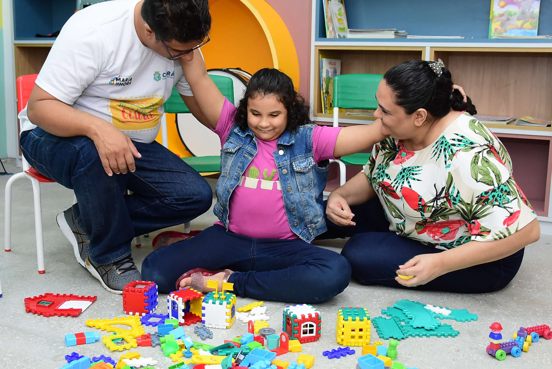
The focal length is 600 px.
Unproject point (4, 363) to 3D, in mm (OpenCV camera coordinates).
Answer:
(-632, 417, 1389)

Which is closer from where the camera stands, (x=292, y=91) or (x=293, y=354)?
(x=293, y=354)

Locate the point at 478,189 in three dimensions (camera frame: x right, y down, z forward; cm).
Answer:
(54, 1, 162)

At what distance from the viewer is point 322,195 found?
192cm

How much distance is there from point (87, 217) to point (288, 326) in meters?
0.72

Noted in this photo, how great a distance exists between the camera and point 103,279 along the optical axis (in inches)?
73.5

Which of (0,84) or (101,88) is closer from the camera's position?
(101,88)

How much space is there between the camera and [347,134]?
71.4 inches

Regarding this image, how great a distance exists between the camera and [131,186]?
79.7 inches

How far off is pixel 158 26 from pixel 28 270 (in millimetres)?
969

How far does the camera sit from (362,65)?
324 cm

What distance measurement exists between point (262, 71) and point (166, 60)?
1.15ft

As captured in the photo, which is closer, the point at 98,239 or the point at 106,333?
the point at 106,333

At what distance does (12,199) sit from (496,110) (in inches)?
98.2

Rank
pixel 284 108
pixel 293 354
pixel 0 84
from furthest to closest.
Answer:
pixel 0 84 > pixel 284 108 > pixel 293 354

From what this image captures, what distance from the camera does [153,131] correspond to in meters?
2.04

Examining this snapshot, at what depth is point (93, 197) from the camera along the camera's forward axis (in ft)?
5.87

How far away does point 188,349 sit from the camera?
1449mm

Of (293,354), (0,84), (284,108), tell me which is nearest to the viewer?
(293,354)

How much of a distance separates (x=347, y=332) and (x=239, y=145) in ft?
2.18

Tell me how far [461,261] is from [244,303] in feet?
2.05

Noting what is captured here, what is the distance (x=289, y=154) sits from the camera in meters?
1.81

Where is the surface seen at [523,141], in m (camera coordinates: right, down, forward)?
(1.22, -0.21, 2.96)
